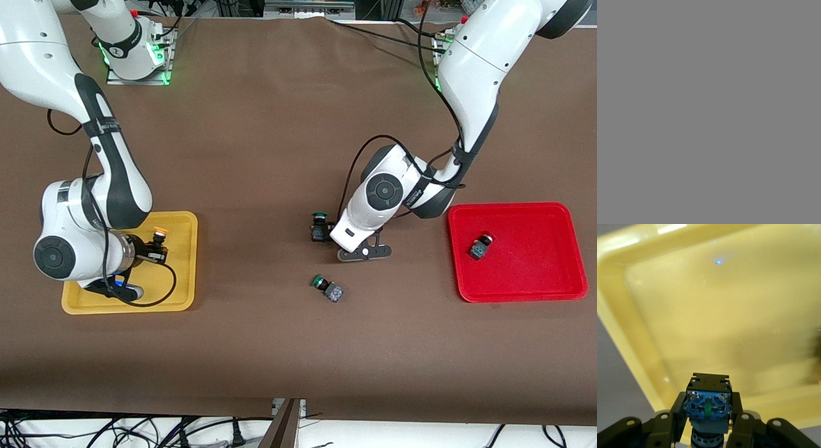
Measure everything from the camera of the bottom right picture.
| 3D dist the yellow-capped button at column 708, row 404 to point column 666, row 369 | 11.6 cm |
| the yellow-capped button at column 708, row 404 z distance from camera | 13.1 cm |
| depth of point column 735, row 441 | 8.7 cm |
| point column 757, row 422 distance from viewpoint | 11.7 cm |
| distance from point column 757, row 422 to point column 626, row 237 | 17.3 cm |
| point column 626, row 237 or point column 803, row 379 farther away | point column 803, row 379 |
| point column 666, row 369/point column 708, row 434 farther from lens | point column 666, row 369 |
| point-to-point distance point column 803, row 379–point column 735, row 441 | 17.8 cm |
